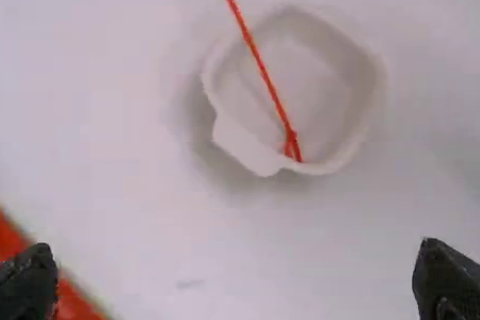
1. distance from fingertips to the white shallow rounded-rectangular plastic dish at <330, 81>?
0.368 m
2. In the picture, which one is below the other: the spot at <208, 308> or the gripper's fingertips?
the spot at <208, 308>
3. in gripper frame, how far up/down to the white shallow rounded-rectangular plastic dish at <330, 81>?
down: 0.093 m
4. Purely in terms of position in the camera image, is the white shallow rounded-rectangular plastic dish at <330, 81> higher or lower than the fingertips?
higher
